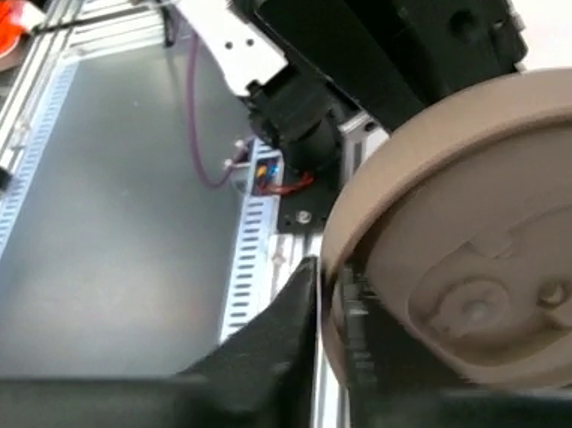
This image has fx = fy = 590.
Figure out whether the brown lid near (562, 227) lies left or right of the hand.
right
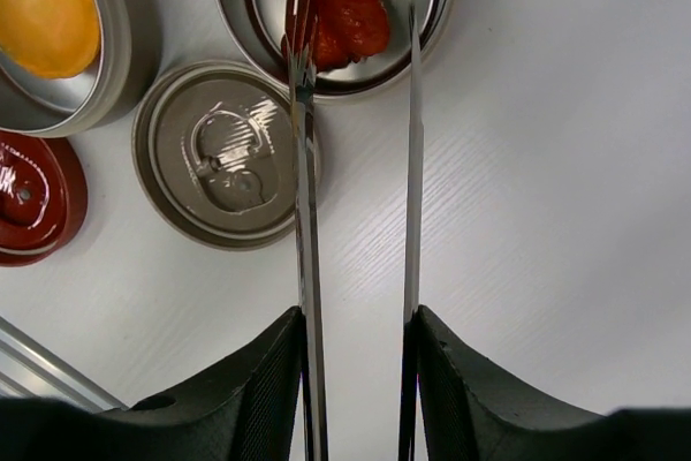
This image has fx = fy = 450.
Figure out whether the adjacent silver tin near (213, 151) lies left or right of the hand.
left
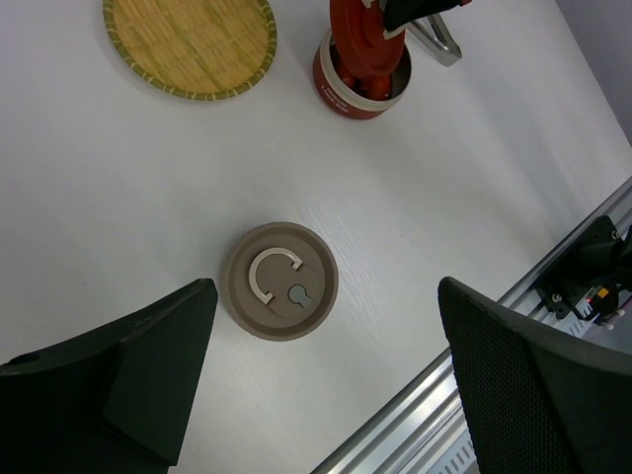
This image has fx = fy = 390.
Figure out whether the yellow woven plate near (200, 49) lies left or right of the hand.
left
